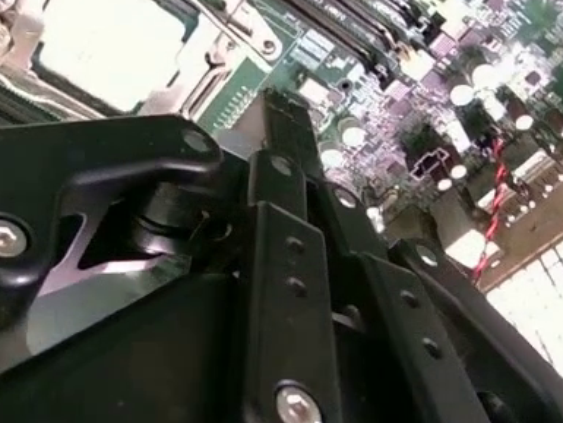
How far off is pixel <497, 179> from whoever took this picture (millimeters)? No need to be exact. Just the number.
206
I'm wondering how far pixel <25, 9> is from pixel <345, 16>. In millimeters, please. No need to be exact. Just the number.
109
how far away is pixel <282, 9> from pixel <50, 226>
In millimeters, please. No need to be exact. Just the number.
141
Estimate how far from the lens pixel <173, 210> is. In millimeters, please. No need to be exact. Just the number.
109
